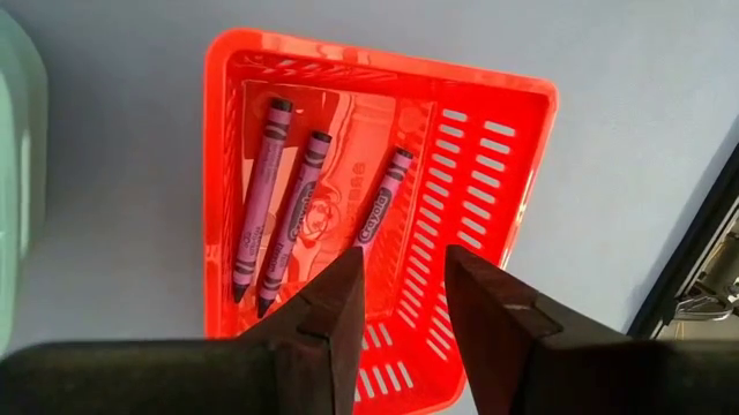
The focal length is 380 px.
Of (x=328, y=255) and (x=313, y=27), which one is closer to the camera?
(x=313, y=27)

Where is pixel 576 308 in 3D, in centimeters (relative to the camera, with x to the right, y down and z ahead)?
(17.0, 8.2, 30.3)

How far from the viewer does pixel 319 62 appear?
3.88 inches

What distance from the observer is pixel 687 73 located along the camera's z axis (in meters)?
0.242

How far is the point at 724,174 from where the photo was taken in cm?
30.9

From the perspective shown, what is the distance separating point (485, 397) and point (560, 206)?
0.646 ft

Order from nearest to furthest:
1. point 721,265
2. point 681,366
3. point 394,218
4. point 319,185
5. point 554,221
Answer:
point 681,366 < point 319,185 < point 394,218 < point 554,221 < point 721,265

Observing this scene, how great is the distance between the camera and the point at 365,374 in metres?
0.183

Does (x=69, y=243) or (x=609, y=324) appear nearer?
(x=69, y=243)

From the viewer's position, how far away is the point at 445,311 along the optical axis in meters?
0.181

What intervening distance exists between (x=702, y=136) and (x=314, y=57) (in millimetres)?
323

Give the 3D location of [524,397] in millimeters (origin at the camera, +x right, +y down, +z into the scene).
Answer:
(27, 33, 64)

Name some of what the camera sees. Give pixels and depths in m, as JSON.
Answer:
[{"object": "red tray", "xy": [485, 150], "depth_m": 0.153}]

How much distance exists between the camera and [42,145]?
122 mm

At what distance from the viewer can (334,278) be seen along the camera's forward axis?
0.082 meters

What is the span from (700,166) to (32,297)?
423 millimetres

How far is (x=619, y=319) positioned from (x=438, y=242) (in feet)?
0.887

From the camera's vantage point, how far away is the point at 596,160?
0.240m
